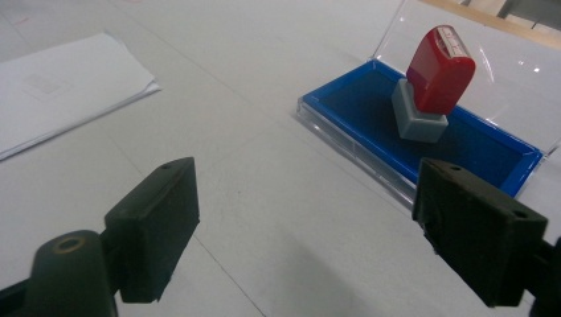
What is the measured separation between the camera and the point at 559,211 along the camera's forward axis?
175 millimetres

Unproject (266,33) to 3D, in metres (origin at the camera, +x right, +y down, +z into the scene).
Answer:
(-0.014, -0.127, 0.293)

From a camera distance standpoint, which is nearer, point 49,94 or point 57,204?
point 57,204

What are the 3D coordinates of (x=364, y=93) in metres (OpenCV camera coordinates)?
(0.062, -0.048, 0.210)

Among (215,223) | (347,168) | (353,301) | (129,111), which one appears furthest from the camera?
(129,111)

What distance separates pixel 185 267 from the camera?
14.0 centimetres

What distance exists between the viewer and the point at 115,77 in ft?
0.751

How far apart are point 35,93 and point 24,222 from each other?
0.114m

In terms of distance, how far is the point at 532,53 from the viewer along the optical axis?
293mm

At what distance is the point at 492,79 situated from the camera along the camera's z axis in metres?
0.259

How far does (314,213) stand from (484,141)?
0.406 feet

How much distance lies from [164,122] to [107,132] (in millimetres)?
37

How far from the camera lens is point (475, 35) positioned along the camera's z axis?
31.2 centimetres

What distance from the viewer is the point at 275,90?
0.232 metres

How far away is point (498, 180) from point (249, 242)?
0.147 metres

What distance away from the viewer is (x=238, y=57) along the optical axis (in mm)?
261

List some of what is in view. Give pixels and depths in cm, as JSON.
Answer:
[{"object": "blue ink tray", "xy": [360, 93], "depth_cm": 21.0}, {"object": "red-topped stamp", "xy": [437, 82], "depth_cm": 15.2}]

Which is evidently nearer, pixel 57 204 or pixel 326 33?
pixel 57 204
